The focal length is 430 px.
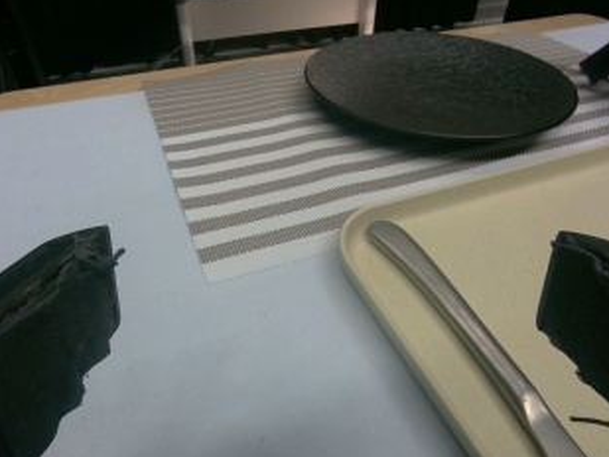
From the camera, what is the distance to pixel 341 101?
0.319m

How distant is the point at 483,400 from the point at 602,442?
0.040 meters

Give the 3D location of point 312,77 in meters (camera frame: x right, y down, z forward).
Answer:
(0.006, -0.120, 0.341)

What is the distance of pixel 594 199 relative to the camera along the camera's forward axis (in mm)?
259

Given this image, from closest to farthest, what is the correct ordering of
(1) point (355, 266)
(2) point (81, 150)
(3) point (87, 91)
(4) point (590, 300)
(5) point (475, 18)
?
(4) point (590, 300) → (1) point (355, 266) → (2) point (81, 150) → (3) point (87, 91) → (5) point (475, 18)

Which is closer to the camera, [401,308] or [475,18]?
[401,308]

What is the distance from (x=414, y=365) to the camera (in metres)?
0.165

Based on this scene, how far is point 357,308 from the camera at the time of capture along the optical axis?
0.198 meters

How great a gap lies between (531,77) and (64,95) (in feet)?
1.395

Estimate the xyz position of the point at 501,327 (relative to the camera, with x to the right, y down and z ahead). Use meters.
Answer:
(0.085, 0.043, 0.188)

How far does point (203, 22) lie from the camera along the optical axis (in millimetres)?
1571

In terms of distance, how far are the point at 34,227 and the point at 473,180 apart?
0.253 m

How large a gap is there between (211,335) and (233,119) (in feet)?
0.658

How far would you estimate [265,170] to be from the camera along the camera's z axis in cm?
28.1

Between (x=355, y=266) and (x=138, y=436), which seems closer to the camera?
(x=138, y=436)

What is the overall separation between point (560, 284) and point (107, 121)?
33.3 centimetres

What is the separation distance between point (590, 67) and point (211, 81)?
0.330 metres

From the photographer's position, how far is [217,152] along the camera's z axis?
29.5cm

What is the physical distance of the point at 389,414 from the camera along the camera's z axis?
16.1cm

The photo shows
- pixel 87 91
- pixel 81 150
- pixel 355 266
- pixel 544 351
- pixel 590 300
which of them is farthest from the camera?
pixel 87 91

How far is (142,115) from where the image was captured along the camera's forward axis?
338 mm

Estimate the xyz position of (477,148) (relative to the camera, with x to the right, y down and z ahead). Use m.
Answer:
(0.121, -0.056, 0.303)

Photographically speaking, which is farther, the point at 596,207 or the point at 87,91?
the point at 87,91
